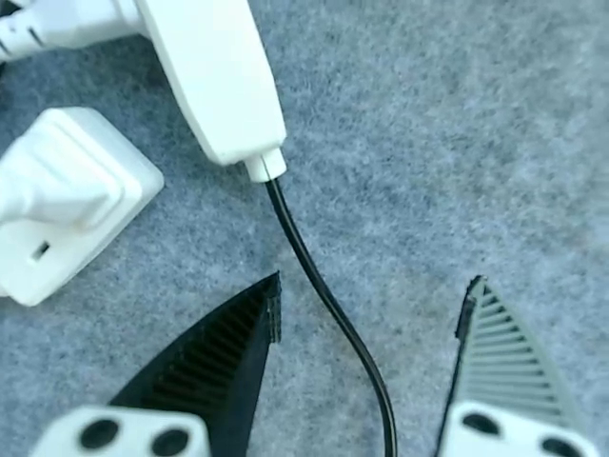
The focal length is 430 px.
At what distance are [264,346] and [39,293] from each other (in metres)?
0.061

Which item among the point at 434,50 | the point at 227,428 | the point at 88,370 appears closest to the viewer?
the point at 227,428

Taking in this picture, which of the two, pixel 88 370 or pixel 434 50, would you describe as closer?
pixel 434 50

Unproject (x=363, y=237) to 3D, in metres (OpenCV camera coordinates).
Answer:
(0.017, 0.002, 0.126)

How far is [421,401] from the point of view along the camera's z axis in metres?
0.138

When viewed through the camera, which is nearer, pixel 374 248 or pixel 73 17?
pixel 73 17

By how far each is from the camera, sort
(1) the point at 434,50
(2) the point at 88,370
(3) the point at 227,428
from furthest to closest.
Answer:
(2) the point at 88,370 > (1) the point at 434,50 > (3) the point at 227,428

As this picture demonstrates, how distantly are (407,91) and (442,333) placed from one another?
73mm

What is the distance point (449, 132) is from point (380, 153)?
2.0 cm

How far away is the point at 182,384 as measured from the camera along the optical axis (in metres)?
0.087

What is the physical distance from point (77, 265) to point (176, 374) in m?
0.045

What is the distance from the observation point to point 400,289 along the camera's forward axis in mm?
130

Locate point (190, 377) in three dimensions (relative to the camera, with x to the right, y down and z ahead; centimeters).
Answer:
(-2.3, 3.0, 8.9)

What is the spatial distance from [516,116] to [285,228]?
70 millimetres

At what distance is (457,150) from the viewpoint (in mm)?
121

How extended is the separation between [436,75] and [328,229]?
0.051m

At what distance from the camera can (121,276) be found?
12.9 centimetres

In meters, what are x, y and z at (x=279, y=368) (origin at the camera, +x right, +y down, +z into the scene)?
(-0.008, 0.043, 0.136)

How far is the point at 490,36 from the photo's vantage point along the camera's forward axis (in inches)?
4.51

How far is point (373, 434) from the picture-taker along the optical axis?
5.55 inches

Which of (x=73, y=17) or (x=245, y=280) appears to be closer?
(x=73, y=17)

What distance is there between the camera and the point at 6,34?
0.094 meters

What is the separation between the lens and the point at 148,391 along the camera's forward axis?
84 millimetres
